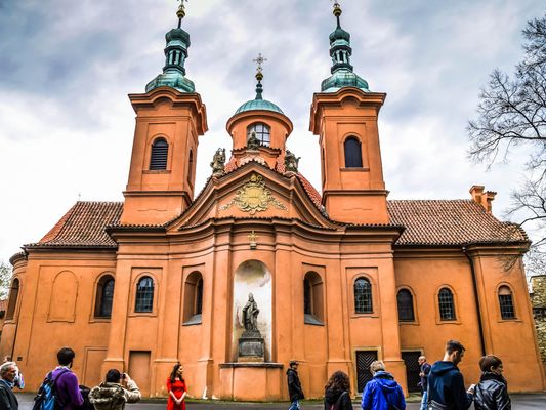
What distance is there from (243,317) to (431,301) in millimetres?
10469

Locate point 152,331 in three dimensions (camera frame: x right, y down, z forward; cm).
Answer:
(-524, 548, 2053)

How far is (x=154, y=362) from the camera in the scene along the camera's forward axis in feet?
64.9

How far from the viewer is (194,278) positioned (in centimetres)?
2129

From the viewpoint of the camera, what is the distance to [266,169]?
21.2m

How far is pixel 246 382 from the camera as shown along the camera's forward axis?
56.1ft

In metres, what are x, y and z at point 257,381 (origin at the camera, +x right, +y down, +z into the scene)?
(-0.55, 6.38, 17.08)

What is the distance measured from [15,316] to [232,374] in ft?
41.5

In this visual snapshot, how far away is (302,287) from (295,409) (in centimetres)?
830

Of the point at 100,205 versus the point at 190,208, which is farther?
the point at 100,205

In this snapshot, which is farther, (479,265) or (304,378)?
(479,265)

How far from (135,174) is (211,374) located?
10761 mm

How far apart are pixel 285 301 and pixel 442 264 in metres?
10.0

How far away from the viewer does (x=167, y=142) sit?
2439 centimetres

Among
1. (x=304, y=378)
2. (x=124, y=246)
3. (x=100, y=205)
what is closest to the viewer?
(x=304, y=378)

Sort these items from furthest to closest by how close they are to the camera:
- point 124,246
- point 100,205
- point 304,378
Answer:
point 100,205 → point 124,246 → point 304,378

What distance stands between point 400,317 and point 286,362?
7.94 m

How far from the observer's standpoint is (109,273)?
77.6ft

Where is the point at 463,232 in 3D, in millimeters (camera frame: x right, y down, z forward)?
(10336, 1471, 25600)

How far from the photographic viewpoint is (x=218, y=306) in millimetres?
18762

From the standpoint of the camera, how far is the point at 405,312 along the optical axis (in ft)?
77.5

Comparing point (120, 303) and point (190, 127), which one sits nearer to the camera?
point (120, 303)

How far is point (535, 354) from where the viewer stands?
2254 centimetres
